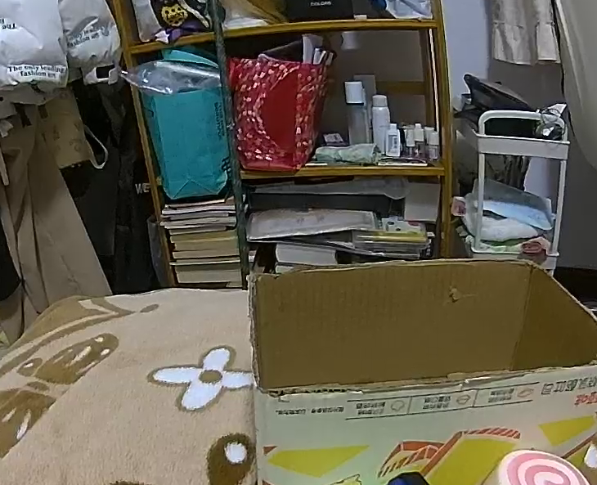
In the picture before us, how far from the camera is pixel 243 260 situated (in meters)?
1.071

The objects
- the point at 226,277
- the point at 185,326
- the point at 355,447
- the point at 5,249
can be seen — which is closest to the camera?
the point at 355,447

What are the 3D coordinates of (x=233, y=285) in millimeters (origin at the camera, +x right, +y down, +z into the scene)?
(-156, 104, 1206)

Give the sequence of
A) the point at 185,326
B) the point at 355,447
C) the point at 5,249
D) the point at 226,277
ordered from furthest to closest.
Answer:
1. the point at 226,277
2. the point at 5,249
3. the point at 185,326
4. the point at 355,447

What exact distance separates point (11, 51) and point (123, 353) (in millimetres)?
603

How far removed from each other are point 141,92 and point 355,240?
58.7 centimetres

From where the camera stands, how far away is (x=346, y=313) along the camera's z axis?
1.309ft

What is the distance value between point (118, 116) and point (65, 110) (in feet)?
0.630

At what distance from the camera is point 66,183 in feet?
3.689

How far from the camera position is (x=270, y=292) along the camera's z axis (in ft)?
1.259

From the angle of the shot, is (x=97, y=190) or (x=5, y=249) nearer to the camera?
(x=5, y=249)

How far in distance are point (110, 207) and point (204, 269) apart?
0.297 meters

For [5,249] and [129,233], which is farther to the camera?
[129,233]

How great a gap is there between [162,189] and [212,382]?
815 millimetres

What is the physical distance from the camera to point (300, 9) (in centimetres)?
102.5

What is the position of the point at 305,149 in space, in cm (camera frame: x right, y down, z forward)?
(2.1, -20.9, 112.8)

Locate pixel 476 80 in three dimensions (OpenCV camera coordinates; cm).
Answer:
(36.9, -32.9, 93.9)

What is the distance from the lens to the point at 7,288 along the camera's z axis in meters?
1.027

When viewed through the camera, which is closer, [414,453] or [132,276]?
[414,453]

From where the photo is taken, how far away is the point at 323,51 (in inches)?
41.98

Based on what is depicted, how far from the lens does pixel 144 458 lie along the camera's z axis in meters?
0.339

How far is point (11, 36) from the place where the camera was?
73.2 centimetres

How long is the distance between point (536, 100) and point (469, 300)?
1.079 meters
